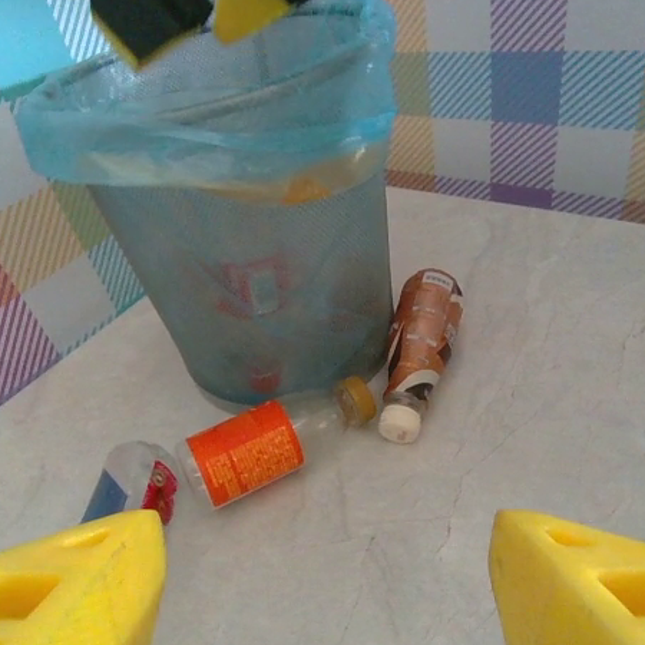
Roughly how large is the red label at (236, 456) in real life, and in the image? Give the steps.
Actual size ~ 7.3 cm
Edges: (201, 473), (293, 431)
Apparent size = sqrt((293 - 201)**2 + (473 - 431)**2) = 101 px
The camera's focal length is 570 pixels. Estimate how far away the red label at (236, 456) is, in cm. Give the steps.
Distance from the camera = focal length * actual size / apparent size = 570 * 7.3 / 101 = 41.2 cm
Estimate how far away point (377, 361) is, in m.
0.51
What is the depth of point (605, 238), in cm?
62.3
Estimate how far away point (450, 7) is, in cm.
68.8
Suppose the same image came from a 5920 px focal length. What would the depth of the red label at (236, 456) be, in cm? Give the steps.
Distance from the camera = focal length * actual size / apparent size = 5920 * 7.3 / 101 = 427.9 cm
